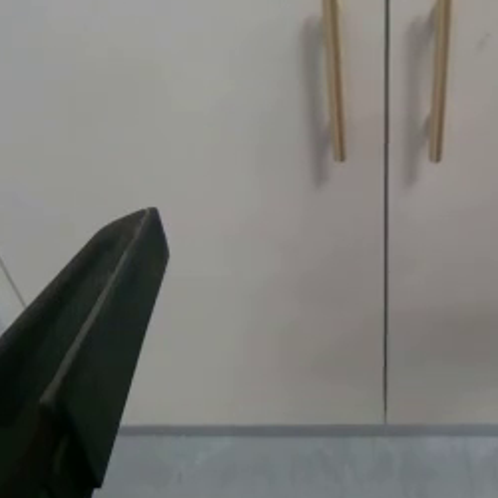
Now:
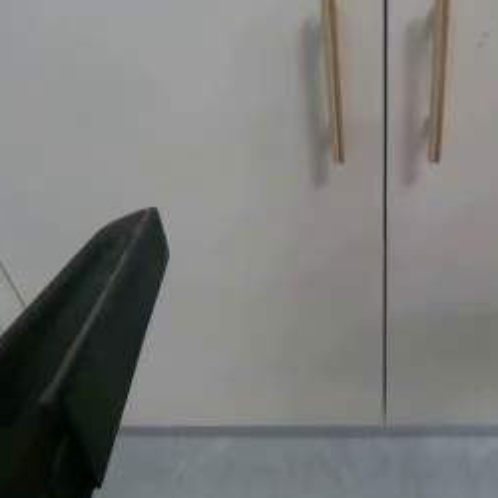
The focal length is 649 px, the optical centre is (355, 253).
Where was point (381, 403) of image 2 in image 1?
[381, 403]
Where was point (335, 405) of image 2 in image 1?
[336, 405]
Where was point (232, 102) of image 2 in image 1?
[232, 101]
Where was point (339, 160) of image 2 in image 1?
[340, 159]
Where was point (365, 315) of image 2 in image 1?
[366, 315]
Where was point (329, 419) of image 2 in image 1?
[330, 419]
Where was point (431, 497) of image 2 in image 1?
[431, 496]
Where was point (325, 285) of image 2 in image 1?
[326, 285]
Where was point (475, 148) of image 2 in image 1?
[476, 148]
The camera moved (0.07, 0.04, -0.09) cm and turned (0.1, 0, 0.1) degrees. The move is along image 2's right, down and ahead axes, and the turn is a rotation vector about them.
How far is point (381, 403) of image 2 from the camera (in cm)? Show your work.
Match in image 1: (381, 403)
Lens distortion: small
With the camera's turn undone = (381, 403) rotated by (-0.1, 0, -0.1) degrees = (381, 404)
Parallax in y = 404 − 403 = 1 px, too small to triangulate
Depth ≈ 82.8 cm
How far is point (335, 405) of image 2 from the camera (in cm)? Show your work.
Match in image 1: (336, 405)
Lens distortion: small
With the camera's turn undone = (336, 405) rotated by (-0.1, 0, -0.1) degrees = (336, 406)
Parallax in x = 336 − 335 = 1 px, too small to triangulate
Depth ≈ 83.1 cm
